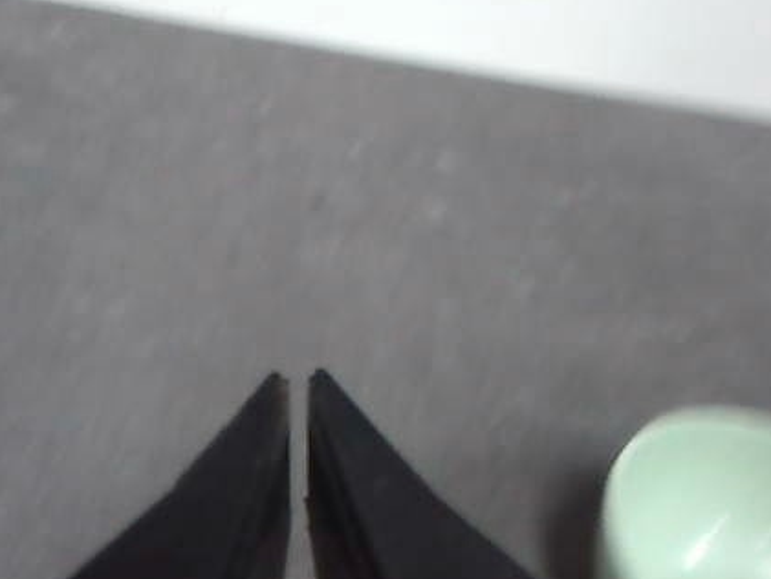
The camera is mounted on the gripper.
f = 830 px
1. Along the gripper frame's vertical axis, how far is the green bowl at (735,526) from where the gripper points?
6.2 inches down in the wrist view.
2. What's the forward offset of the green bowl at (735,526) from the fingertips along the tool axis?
About 5.9 inches.
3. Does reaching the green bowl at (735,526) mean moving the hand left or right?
The green bowl at (735,526)? right.
